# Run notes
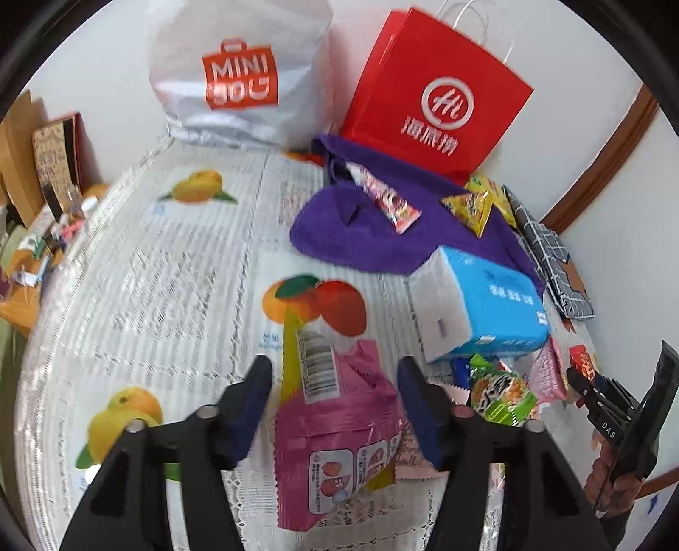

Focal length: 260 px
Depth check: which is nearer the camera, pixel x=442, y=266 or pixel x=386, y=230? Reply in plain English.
Pixel x=442, y=266 is in front.
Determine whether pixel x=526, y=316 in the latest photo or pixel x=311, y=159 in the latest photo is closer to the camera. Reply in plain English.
Pixel x=526, y=316 in the latest photo is the nearer one.
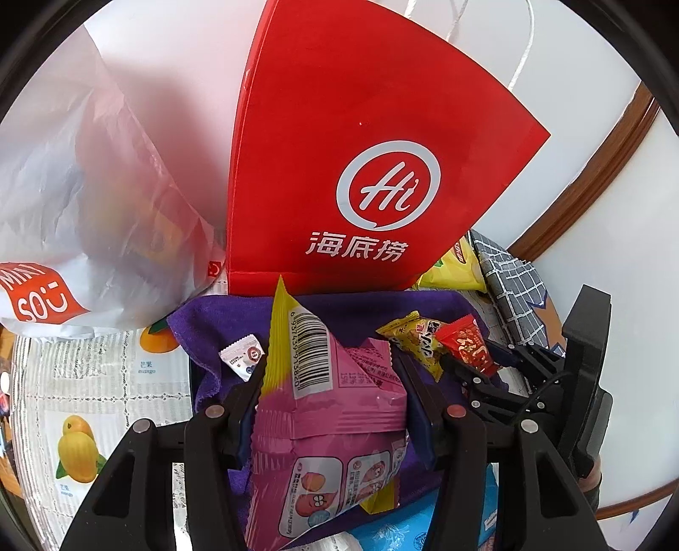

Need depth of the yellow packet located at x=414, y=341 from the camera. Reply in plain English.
I'd say 26.6 cm.
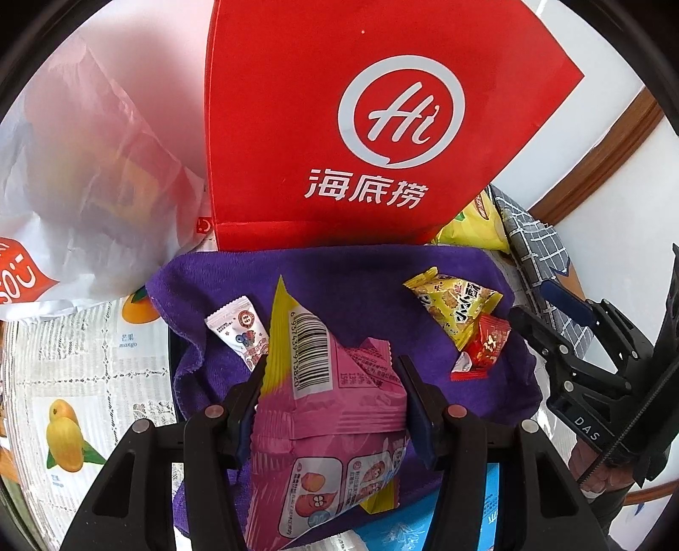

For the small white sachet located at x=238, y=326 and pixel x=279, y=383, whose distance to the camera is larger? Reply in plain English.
The small white sachet located at x=238, y=326 is the more distant one.
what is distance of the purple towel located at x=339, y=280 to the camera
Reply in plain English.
Roughly 23.0 cm from the viewpoint.
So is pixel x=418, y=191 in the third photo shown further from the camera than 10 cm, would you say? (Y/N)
Y.
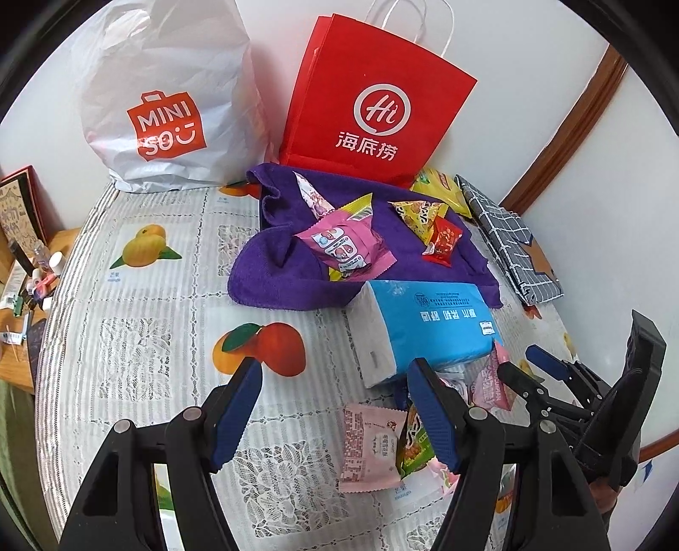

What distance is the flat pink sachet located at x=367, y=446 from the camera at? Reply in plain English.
Maybe 18.2 cm.
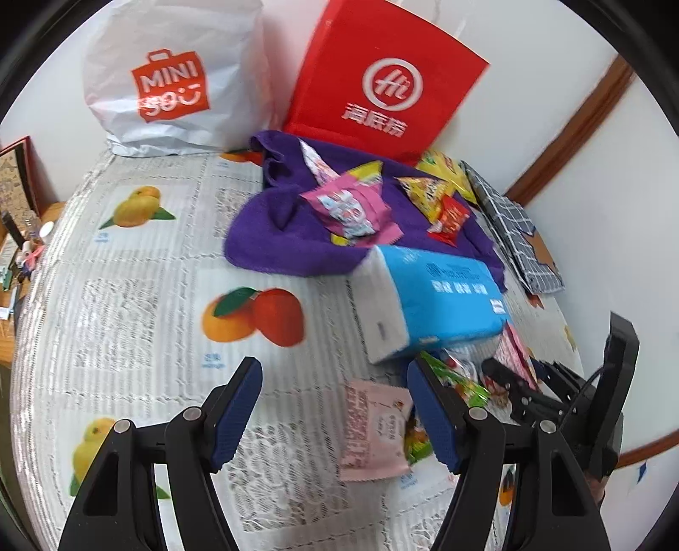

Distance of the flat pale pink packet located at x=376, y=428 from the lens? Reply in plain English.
Around 16.6 cm.
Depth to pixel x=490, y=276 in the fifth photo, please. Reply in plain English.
25.0 cm or so.
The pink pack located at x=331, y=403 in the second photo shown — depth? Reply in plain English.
Roughly 8.2 cm from the viewpoint.
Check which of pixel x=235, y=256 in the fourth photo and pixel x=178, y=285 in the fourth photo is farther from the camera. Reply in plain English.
My answer is pixel x=235, y=256 in the fourth photo.
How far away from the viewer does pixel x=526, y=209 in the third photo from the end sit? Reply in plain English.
48.9 cm, roughly.
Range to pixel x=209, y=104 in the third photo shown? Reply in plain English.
9.1 cm or so.
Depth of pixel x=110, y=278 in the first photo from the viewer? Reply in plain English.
Around 15.0 cm.
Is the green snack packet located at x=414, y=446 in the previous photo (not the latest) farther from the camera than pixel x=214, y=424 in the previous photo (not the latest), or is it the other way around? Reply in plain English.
The green snack packet located at x=414, y=446 in the previous photo (not the latest) is deeper.
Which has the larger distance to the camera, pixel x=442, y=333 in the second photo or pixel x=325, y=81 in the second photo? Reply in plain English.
The more distant is pixel x=442, y=333 in the second photo.
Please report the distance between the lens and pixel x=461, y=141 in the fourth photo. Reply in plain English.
46.3 cm.
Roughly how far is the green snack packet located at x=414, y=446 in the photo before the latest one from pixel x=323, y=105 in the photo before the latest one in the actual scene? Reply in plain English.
Straight line: 38.8 cm.
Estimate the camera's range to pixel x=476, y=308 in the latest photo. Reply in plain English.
It's roughly 21.0 cm from the lens.
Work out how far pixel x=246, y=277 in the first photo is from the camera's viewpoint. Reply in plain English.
Its depth is about 19.3 cm.
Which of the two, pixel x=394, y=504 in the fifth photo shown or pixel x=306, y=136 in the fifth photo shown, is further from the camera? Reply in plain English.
Pixel x=306, y=136 in the fifth photo shown sits farther back.
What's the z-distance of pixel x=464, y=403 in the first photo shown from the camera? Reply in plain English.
Depth: 17.0 cm.
